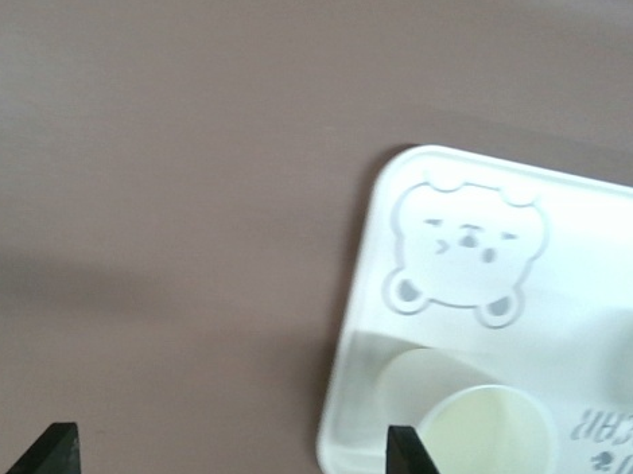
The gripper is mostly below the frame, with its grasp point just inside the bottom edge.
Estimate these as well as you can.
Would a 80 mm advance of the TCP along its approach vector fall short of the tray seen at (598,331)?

Yes.

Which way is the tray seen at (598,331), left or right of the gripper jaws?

right

